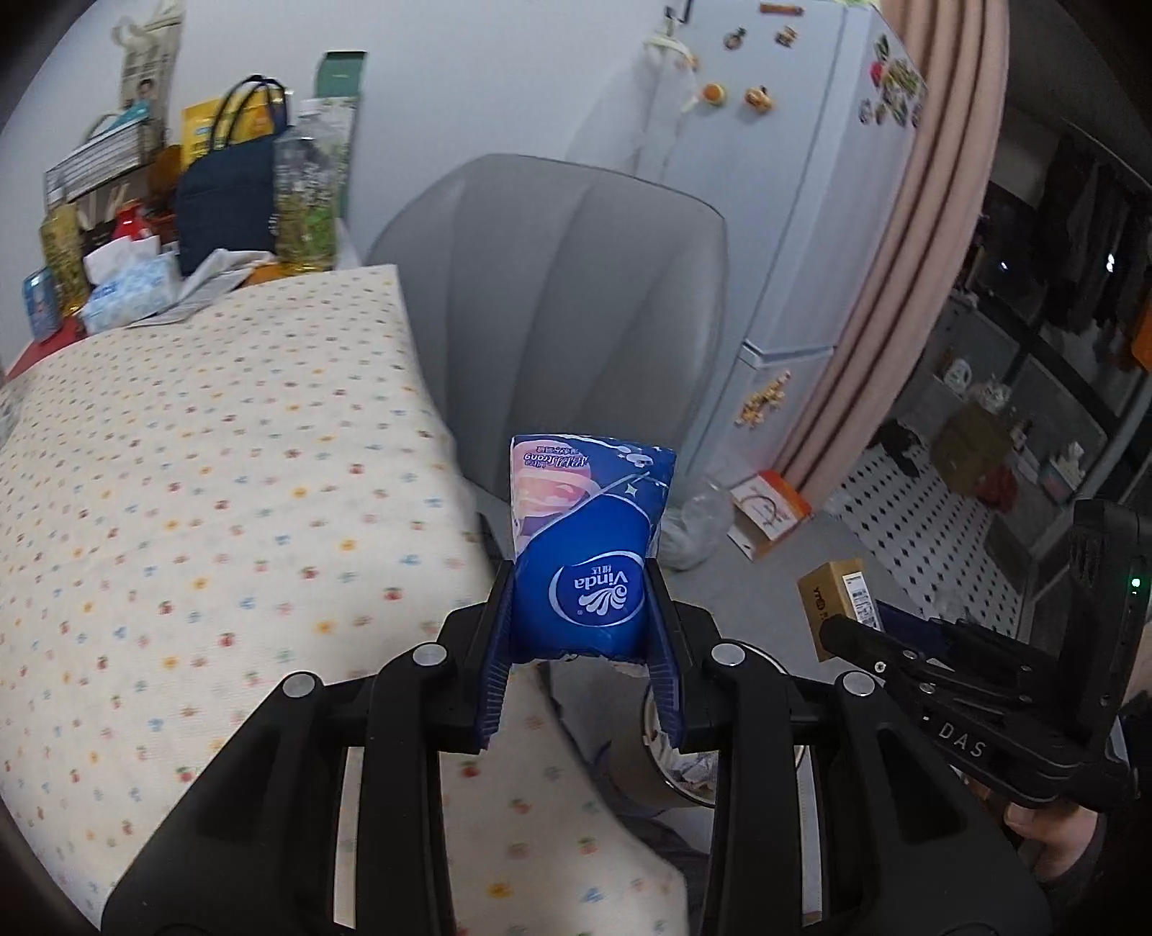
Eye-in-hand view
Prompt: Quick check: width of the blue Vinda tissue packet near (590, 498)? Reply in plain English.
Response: Probably around 3.5 centimeters.

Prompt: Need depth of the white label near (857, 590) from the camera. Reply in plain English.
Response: It's about 18.0 centimeters away.

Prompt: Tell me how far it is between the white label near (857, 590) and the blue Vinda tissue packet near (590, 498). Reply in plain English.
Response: They're about 15.7 centimeters apart.

